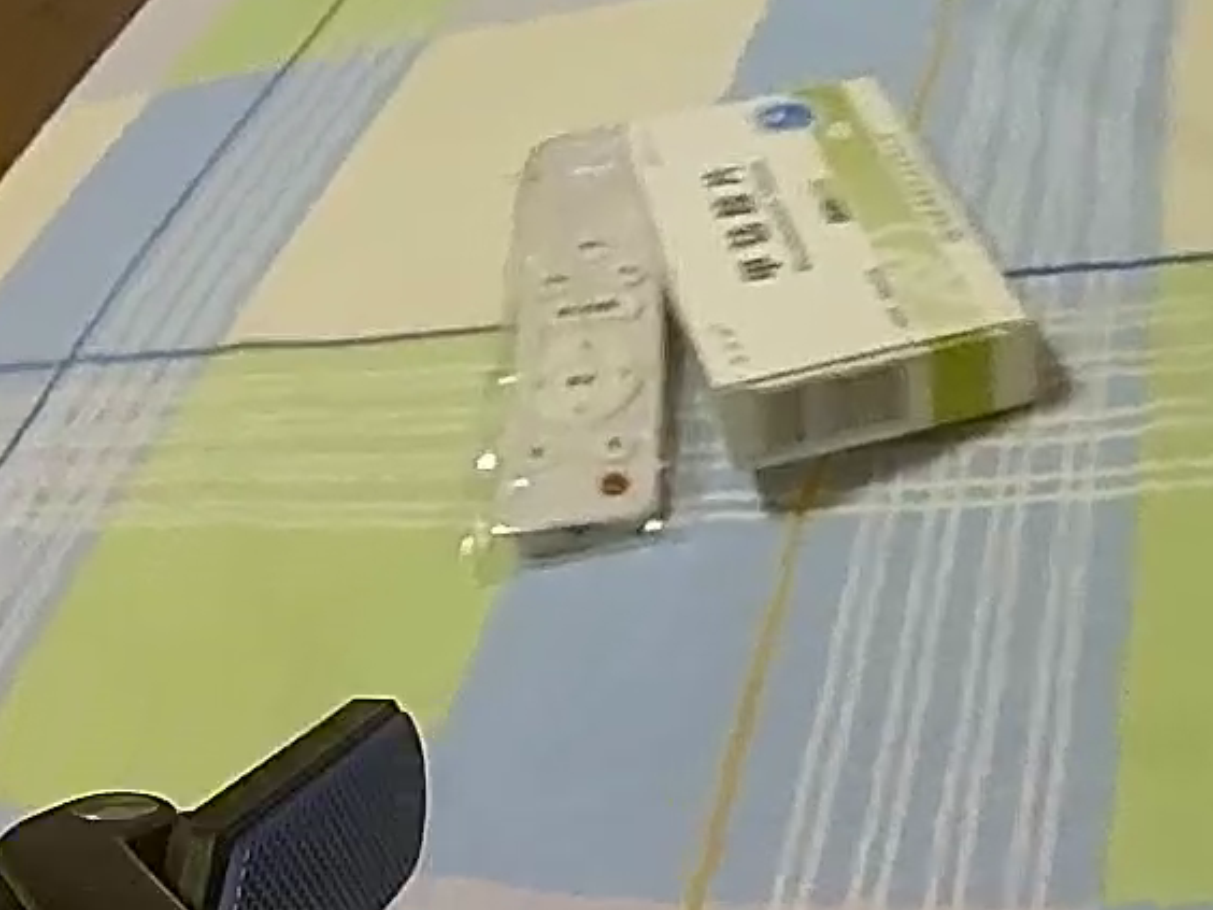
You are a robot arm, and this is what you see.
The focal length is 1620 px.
From what you can see, is the white box at (x=839, y=295) too wide to fit between fingers opened to 10 cm?
(a) No (b) Yes
a
Toward the white remote control at (x=588, y=306), how far does the white box at (x=839, y=295) need to go in each camera direction: left/right, up/down, forward/back?
(a) right by 6.4 cm / down by 0.1 cm / forward by 5.2 cm (b) left by 6.4 cm / down by 0.1 cm / forward by 5.2 cm
b
